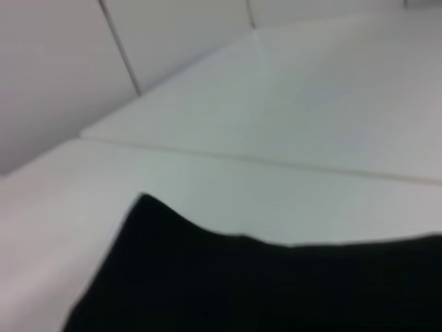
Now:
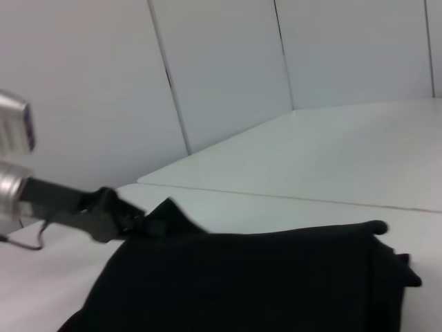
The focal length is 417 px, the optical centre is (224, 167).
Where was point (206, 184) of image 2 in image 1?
[155, 137]
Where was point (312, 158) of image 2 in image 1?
[272, 97]
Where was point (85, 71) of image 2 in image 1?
out of view
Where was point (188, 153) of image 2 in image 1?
[138, 93]
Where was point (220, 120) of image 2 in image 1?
[170, 50]
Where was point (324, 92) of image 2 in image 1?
[286, 5]
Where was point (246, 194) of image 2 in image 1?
[198, 152]
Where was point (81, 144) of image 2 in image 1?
[7, 97]
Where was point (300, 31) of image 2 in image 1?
out of view
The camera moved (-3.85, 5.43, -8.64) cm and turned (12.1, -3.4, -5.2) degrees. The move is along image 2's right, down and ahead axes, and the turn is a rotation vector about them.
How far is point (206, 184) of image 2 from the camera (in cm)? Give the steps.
In image 1: (155, 137)
Lens distortion: small
Without the rotation = (155, 137) rotated by (-12.1, 3.4, 5.2) degrees = (179, 220)
Shift in y = 220 − 184 = 36 px
Pixels from centre = 220 − 167 = 53 px
Depth = (focal length × move down − pixels from centre × move ahead) ÷ shift = (417 × 5.43 − 53 × (-8.64)) ÷ 36 = (2264.31 − (-457.92)) ÷ 36 = 2722.23 ÷ 36 = 75.6 cm
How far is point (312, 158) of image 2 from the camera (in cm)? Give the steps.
In image 1: (272, 97)
Lens distortion: small
Without the rotation = (272, 97) rotated by (-12.1, 3.4, 5.2) degrees = (299, 191)
Shift in y = 191 − 158 = 33 px
Pixels from centre = 191 − 167 = 24 px
Depth = (focal length × move down − pixels from centre × move ahead) ÷ shift = (417 × 5.43 − 24 × (-8.64)) ÷ 33 = (2264.31 − (-207.36)) ÷ 33 = 2471.67 ÷ 33 = 74.9 cm
